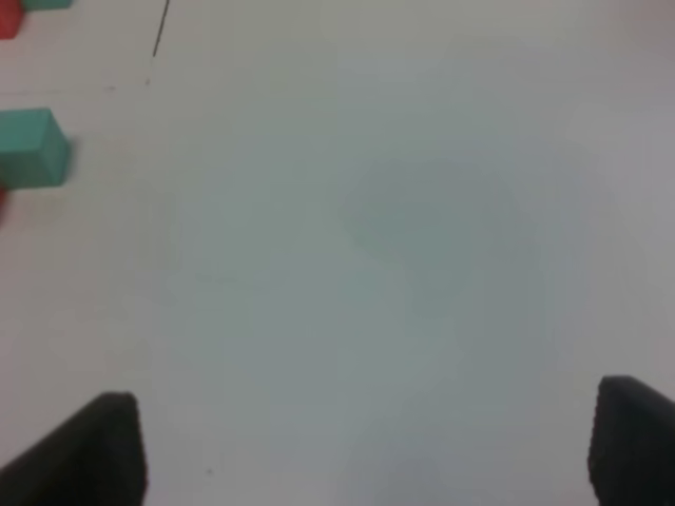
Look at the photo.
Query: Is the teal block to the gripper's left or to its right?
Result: left
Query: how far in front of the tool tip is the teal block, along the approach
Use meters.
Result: 0.341
